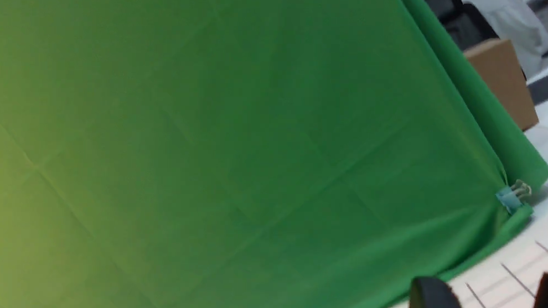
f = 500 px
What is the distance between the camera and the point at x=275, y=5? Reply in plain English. The point at x=275, y=5 has a depth from the camera of 608 mm.
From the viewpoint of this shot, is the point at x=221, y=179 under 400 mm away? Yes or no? No.
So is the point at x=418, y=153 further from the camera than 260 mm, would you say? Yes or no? Yes.
